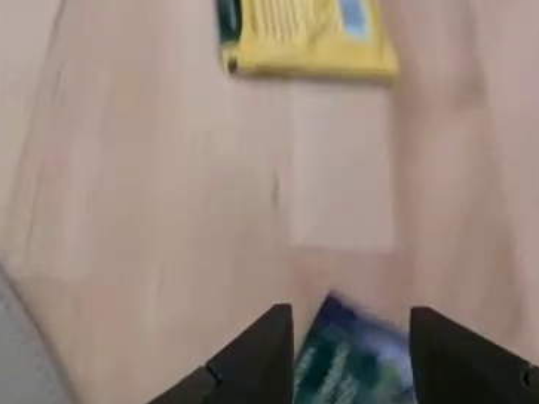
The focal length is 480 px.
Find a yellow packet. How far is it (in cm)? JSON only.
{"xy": [300, 21], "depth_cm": 20.9}
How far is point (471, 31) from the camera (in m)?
0.24
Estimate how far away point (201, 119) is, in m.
0.18
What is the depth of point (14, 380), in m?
0.14
